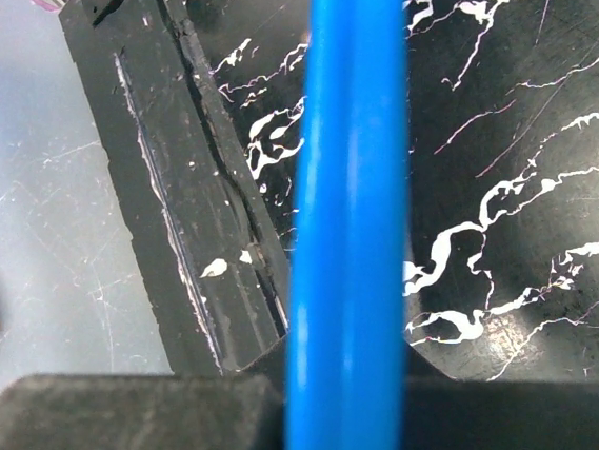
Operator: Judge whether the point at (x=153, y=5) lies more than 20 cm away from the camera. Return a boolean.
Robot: True
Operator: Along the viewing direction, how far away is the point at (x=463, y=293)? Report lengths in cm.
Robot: 25.8 cm.
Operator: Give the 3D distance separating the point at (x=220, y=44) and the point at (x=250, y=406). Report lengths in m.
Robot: Estimated: 0.382 m.
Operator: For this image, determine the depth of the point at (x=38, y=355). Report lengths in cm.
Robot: Its depth is about 52.4 cm.
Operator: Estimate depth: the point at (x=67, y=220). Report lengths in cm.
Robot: About 49.6 cm from the camera.
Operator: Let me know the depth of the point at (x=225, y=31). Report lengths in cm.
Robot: Roughly 37.6 cm.
